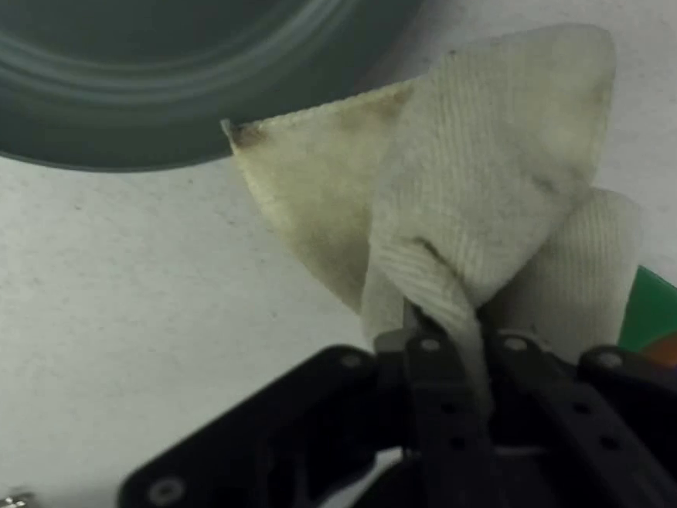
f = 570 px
The distance between the lens and the spot at x=644, y=290 is 0.35 m.
From the lens, the spot at x=159, y=189 is about 0.28 m away.
The camera sees the spot at x=117, y=314 at a depth of 0.32 m.
Measured from the camera, the spot at x=314, y=374 is 0.12 m away.
The camera is separated from the spot at x=169, y=3 by 0.22 m.
